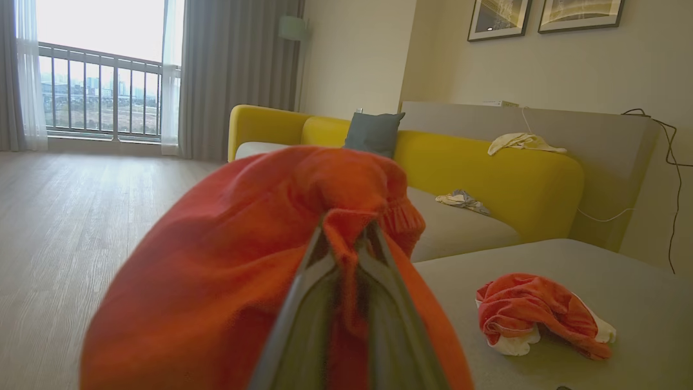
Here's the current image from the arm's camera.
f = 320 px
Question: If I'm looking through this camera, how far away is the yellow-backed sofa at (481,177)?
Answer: Roughly 139.8 centimeters

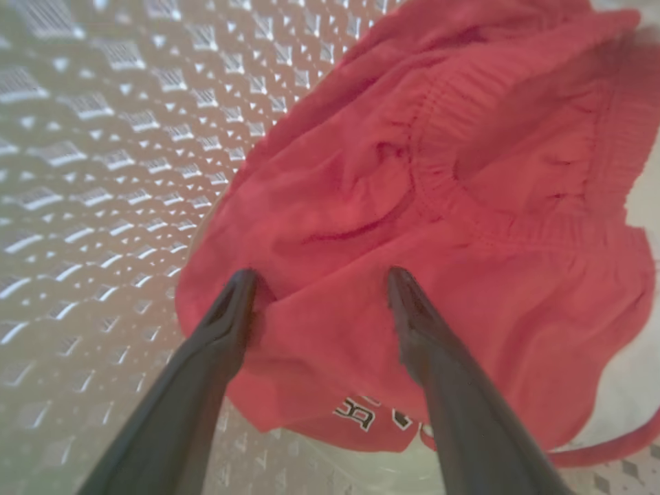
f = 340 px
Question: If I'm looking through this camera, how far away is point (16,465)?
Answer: Roughly 9.3 centimeters

